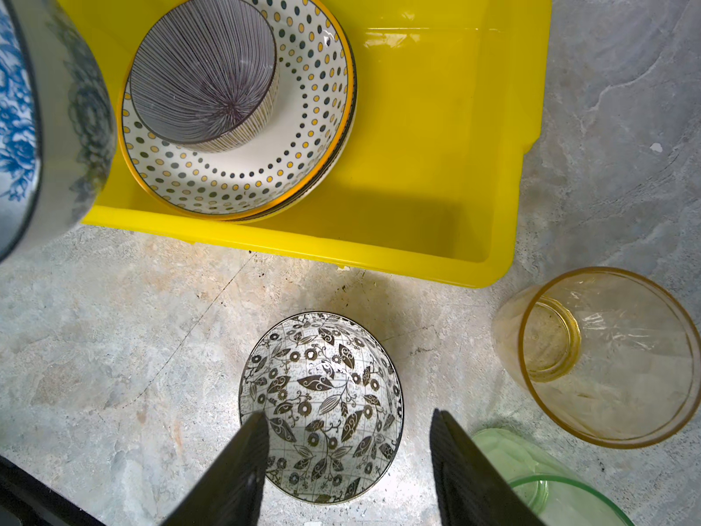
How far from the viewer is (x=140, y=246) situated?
12.21 inches

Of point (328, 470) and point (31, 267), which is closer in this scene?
point (328, 470)

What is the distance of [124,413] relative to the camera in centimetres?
28.9

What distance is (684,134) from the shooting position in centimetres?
23.8

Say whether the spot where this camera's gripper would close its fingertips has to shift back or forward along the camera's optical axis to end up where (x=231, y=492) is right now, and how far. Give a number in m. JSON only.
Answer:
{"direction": "back", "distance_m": 0.027}

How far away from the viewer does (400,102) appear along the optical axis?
276 millimetres

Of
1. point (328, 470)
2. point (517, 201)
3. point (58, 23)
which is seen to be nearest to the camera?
point (58, 23)

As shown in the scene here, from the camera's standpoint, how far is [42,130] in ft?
0.29

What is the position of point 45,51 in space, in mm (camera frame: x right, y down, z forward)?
(-92, -59, 88)

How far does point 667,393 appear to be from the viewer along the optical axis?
0.15 m

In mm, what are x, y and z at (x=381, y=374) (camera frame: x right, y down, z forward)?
(24, 80, 229)

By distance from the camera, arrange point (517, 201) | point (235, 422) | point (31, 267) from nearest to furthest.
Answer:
point (517, 201) → point (235, 422) → point (31, 267)

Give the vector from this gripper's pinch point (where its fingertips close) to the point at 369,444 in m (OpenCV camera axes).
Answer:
(0.016, 0.076, 0.126)

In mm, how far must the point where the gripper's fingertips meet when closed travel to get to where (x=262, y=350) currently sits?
142

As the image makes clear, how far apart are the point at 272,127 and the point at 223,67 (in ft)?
0.20

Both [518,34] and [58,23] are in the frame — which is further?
[518,34]

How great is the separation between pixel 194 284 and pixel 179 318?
1.36 inches

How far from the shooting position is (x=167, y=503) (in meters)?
0.27

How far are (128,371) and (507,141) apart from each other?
0.37 m

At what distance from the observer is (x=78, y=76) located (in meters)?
0.10

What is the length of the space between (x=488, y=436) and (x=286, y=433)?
15.2cm

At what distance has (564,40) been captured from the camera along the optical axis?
0.26 meters

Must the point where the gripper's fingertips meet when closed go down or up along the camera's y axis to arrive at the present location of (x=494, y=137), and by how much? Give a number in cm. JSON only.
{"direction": "up", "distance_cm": 12.0}

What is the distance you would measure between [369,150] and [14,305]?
0.42 metres

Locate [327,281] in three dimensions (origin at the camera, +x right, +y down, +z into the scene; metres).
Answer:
(-0.021, 0.016, 0.273)

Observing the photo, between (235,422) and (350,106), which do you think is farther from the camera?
(235,422)

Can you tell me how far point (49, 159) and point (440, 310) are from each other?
0.24 meters
